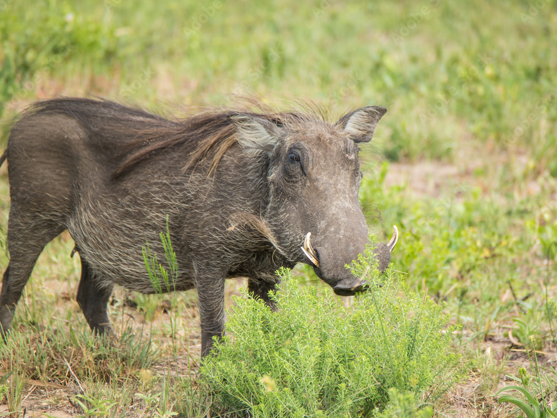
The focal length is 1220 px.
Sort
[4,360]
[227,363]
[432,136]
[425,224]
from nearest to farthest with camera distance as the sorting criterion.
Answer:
1. [227,363]
2. [4,360]
3. [425,224]
4. [432,136]

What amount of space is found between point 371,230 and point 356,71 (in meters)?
8.96

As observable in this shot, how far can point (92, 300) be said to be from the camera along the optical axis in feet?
22.8

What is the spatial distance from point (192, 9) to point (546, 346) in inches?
558

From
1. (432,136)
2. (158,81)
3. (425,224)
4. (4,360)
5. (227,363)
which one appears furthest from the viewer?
(158,81)

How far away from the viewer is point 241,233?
18.3 ft

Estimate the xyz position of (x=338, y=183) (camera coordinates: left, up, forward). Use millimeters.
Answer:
(-256, 109, 5206)

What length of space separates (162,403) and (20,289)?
1.62m

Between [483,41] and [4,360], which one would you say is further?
[483,41]

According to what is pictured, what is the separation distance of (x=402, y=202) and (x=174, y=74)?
5.68 metres

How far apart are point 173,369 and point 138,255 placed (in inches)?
25.0

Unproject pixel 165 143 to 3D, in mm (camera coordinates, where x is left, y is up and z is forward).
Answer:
(571, 333, 6194)

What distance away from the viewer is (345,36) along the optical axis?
18.3 meters

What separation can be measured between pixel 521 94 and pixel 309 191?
879cm

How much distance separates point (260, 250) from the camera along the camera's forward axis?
5.86 meters

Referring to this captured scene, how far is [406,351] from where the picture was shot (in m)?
4.58

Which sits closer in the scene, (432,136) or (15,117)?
(15,117)

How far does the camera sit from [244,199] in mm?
5684

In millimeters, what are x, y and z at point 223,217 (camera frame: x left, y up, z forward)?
(253, -41, 5669)

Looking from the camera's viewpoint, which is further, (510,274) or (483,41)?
(483,41)

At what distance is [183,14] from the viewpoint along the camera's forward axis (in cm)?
1955

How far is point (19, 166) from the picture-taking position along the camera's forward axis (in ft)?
20.4

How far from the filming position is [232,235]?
5.59m
